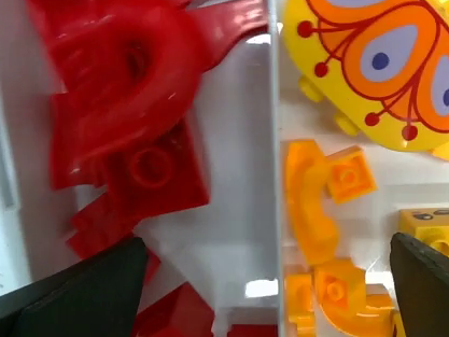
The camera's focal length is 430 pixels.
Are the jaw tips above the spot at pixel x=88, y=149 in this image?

no

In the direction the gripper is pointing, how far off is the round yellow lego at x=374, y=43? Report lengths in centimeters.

2.4 cm

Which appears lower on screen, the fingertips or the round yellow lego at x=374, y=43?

the fingertips

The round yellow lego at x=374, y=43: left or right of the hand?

right

